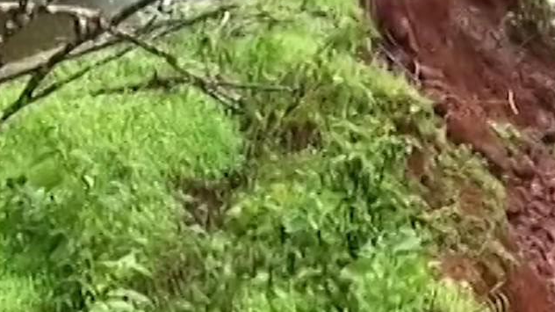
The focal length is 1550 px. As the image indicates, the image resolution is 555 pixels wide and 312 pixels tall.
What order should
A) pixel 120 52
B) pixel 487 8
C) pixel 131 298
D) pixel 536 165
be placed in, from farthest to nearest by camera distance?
pixel 487 8, pixel 536 165, pixel 120 52, pixel 131 298

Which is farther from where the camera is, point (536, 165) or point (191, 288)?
point (536, 165)

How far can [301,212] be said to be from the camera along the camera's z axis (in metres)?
6.86

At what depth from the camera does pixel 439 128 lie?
403 inches

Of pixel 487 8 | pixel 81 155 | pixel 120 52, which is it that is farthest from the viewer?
pixel 487 8

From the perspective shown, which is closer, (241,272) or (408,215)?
(241,272)

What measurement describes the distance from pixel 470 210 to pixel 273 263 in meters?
2.94

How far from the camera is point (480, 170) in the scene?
1049 cm

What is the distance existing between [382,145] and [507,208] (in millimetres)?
2303

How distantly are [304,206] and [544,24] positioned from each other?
1197cm

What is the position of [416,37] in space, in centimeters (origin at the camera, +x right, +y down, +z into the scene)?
(125, -106, 1388)

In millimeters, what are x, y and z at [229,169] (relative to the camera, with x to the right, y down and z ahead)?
(-241, 66, 7842)

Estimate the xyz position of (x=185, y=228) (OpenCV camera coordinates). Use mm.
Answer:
(-398, 316, 6777)

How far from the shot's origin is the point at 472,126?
38.3 feet

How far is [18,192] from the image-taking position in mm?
6527

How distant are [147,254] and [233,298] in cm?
44

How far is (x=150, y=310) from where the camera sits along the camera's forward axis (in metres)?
5.89

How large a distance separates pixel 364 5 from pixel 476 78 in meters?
1.86

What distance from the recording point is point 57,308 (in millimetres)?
5871

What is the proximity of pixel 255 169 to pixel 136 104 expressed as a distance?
865 mm

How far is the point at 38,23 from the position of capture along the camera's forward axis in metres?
13.2

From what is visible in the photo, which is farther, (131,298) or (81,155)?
(81,155)

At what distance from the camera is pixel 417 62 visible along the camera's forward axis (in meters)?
13.2
